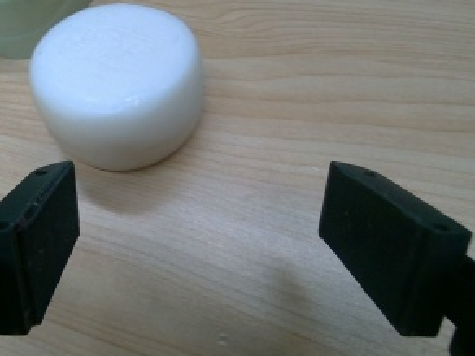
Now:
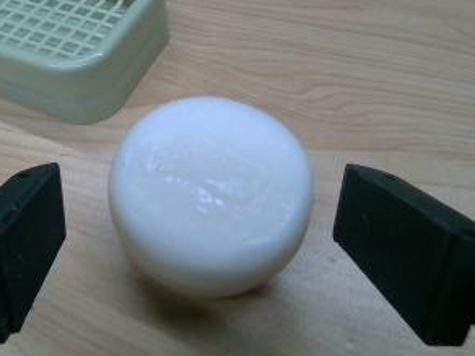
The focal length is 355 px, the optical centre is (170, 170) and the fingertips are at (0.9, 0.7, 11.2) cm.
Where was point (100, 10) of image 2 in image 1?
out of view
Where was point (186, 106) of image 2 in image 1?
[95, 10]
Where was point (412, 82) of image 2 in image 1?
[315, 1]
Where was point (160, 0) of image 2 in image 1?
out of view
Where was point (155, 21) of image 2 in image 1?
out of view
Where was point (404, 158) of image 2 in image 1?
[303, 58]
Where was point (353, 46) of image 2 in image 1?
out of view
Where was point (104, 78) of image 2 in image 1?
[36, 11]
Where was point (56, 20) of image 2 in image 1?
out of view
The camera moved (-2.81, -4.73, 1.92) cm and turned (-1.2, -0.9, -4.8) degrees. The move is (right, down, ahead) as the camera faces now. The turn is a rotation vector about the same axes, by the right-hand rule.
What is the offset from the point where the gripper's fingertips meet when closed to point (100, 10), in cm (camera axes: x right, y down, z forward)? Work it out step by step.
In image 1: out of view, so can't triangulate
Estimated depth ≈ 18.7 cm
Right of the camera = (x - centre x) * depth / focal length = (100 - 170) * 18.7 / 355 = -3.7 cm
Down from the camera = (y - centre y) * depth / focal length = (10 - 170) * 18.7 / 355 = -8.4 cm
From the fingertips = (right, down, depth) - fingertips = (-3.7, -8.4, 18.7) - (0.9, 0.7, 11.2) = (-4.6, -9.1, 7.5) cm
Between the fingers? no
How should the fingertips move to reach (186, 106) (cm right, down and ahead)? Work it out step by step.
In image 1: (95, 10)
Lens distortion: small
Corrected for the turn = (95, 10) rotated by (1.2, 0.9, 4.8) degrees = (114, -4)
Disparity in y = -4 - 106 = -110 px
Pixels from centre = -4 - 170 = -174 px
Depth = (focal length * move down - pixels from centre * move ahead) / disparity = (355 * (-4.73) - (-174) * 1.92) / (-110) = (-1679.15 - (-334.08)) / (-110) = -1345.07 / (-110) = 12.2 cm
Right of the camera = (x - centre x) * depth / focal length = (186 - 170) * 12.2 / 355 = 0.5 cm
Down from the camera = (y - centre y) * depth / focal length = (106 - 170) * 12.2 / 355 = -2.2 cm
From the fingertips = (right, down, depth) - fingertips = (0.5, -2.2, 12.2) - (0.9, 0.7, 11.2) = (-0.4, -2.9, 1.0) cm
Between the fingers? no
